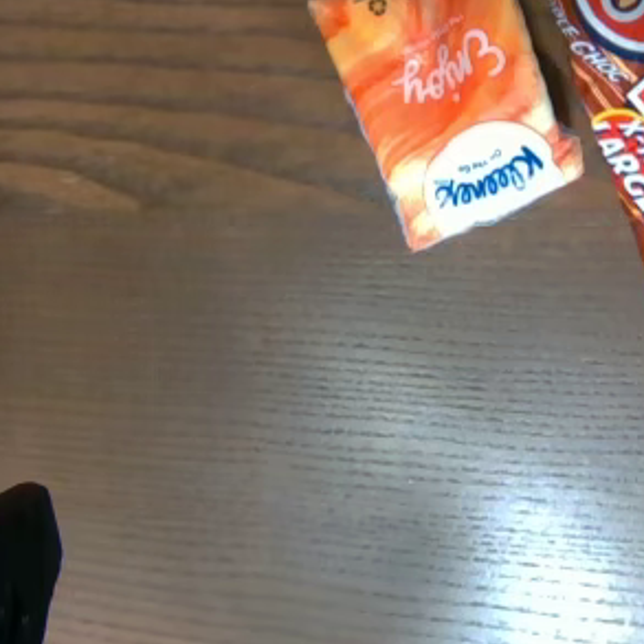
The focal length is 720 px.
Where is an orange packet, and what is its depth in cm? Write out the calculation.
Pixel: (423, 29)
Opposite edges: (360, 120), (530, 48)
Size in the image = sqrt((530 - 360)^2 + (120 - 48)^2) = 185 px
Physical size: about 4.8 cm
Distance = focal length * physical size / size in the image = 720 * 4.8 / 185 = 18.7 cm
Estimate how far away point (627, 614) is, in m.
0.238
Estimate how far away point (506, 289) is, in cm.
22.2
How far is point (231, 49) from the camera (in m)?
0.219
